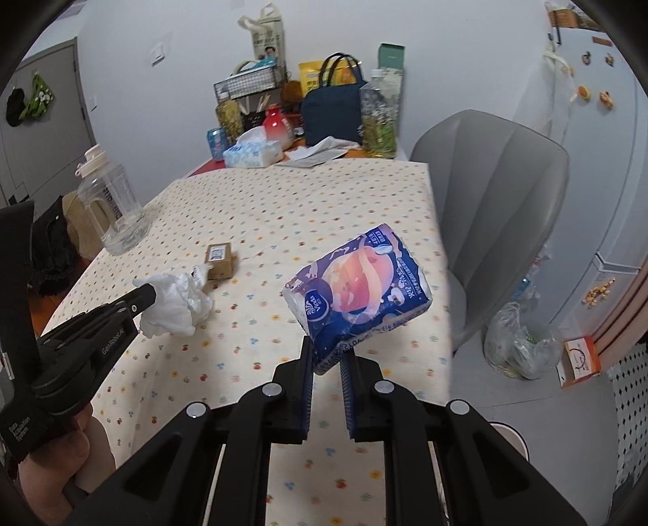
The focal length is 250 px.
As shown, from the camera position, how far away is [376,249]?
112 millimetres

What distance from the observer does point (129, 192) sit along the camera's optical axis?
1.185 feet

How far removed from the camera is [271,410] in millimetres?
70

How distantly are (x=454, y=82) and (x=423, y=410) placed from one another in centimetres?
107.8

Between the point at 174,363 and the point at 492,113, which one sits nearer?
the point at 174,363

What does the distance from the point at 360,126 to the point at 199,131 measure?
0.824 metres

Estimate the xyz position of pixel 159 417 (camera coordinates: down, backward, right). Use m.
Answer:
(0.134, -0.171, -0.157)

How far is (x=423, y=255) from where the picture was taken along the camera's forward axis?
29.4 centimetres

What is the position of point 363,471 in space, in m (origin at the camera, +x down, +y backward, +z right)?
(0.142, -0.139, 0.029)

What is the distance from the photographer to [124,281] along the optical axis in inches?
12.54

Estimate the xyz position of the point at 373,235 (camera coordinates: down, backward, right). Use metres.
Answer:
(-0.020, -0.117, 0.024)

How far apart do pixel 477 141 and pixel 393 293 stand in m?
0.665

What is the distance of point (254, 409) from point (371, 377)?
4.3cm

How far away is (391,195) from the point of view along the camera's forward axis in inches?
16.14

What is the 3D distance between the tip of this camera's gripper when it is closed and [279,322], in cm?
12.4

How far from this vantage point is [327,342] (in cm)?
10.1

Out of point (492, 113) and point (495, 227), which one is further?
point (492, 113)

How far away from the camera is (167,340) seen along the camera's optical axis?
0.236 m

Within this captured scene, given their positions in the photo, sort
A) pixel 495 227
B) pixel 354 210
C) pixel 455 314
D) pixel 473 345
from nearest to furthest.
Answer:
pixel 354 210 < pixel 495 227 < pixel 455 314 < pixel 473 345

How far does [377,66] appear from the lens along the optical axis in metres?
0.649

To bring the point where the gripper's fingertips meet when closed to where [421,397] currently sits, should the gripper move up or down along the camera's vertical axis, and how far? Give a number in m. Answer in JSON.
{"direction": "down", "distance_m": 0.062}

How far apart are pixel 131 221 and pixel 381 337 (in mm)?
495

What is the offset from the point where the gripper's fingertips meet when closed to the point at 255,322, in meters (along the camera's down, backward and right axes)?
(0.009, -0.117, -0.071)

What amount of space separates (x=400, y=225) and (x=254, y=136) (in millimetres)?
455

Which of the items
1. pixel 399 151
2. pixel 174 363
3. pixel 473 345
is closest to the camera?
pixel 174 363

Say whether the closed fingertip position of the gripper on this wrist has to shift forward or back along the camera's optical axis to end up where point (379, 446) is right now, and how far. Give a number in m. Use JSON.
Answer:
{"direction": "forward", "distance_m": 0.023}

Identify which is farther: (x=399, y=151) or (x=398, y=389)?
(x=399, y=151)
